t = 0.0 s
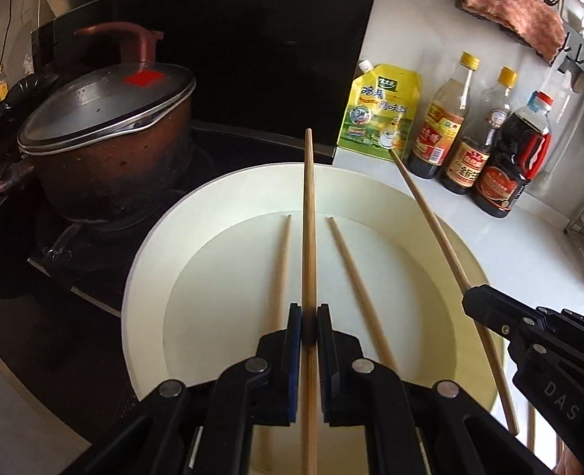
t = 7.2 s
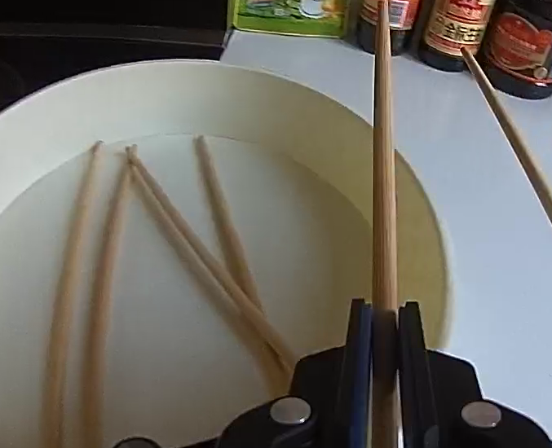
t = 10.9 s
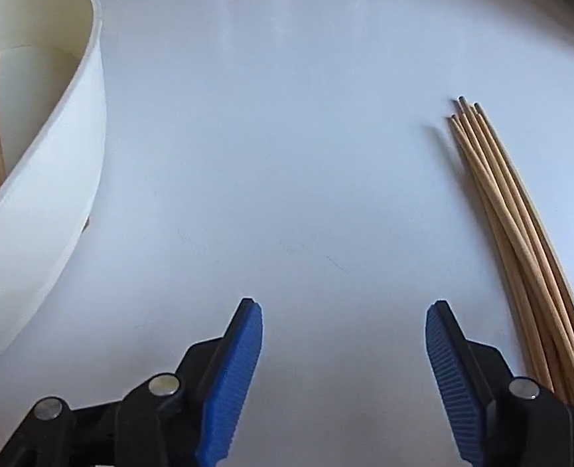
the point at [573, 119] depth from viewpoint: 26.8 cm
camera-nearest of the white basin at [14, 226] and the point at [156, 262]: The white basin at [14, 226]
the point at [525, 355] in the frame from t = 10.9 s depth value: 17.0 cm
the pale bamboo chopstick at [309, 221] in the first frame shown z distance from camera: 15.8 cm
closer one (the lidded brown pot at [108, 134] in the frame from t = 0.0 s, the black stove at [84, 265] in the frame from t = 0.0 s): The lidded brown pot
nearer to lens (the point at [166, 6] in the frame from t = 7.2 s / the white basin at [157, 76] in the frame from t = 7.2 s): The white basin at [157, 76] in the frame from t = 7.2 s
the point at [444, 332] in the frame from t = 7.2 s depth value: 19.5 cm
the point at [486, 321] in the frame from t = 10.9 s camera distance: 18.0 cm
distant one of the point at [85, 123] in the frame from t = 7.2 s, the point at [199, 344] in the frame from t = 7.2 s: The point at [85, 123] in the frame from t = 7.2 s
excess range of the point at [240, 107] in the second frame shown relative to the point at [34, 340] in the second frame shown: 9.7 cm
